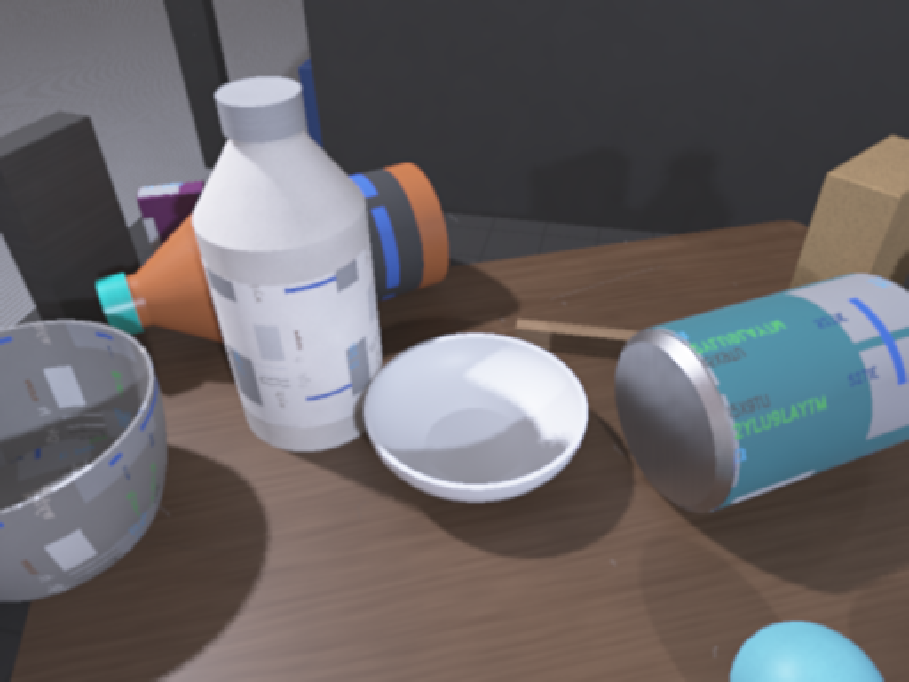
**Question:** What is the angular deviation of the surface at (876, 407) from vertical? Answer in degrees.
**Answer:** 22

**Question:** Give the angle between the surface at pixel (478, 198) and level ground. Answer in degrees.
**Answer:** 90

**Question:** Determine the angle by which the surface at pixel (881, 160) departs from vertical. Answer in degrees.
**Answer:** 90

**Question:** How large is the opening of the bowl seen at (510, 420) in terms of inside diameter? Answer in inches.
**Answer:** 3.6

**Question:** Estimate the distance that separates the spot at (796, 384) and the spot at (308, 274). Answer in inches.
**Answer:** 7.1

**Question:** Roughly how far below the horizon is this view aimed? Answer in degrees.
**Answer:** 38

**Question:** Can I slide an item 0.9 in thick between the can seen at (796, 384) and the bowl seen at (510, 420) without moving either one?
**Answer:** Nope.

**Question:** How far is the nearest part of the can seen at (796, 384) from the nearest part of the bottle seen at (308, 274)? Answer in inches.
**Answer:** 4.1

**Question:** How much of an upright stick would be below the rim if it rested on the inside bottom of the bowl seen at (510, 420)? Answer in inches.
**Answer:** 1.0

